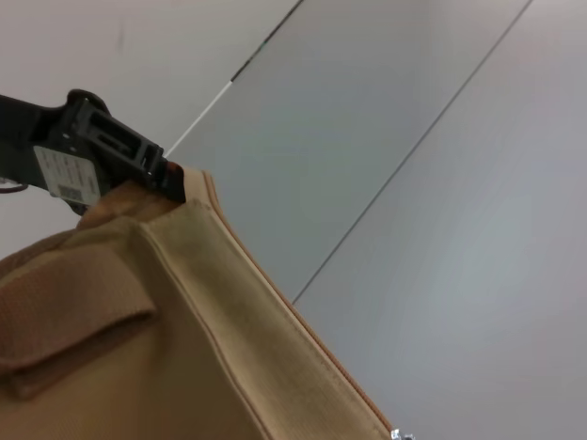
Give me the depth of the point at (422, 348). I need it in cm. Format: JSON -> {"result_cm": 50.9}
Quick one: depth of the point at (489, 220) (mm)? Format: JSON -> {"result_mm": 542}
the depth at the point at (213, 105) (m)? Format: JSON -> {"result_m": 0.902}
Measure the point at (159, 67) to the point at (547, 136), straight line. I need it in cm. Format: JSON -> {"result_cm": 54.7}
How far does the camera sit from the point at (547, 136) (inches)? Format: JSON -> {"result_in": 21.8}
